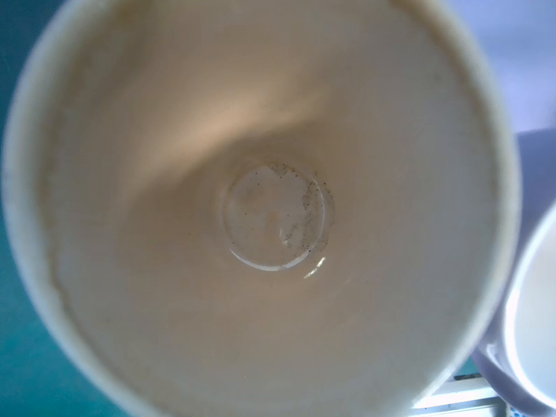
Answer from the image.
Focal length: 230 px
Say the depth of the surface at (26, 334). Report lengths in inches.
The surface at (26, 334) sits about 6in away.
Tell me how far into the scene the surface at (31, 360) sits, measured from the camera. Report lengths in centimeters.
That's 15cm.
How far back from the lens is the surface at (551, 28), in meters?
About 0.14m.
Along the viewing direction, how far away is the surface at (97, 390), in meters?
It's about 0.16m away.
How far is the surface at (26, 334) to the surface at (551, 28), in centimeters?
I get 36cm.
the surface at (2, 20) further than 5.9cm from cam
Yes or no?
Yes
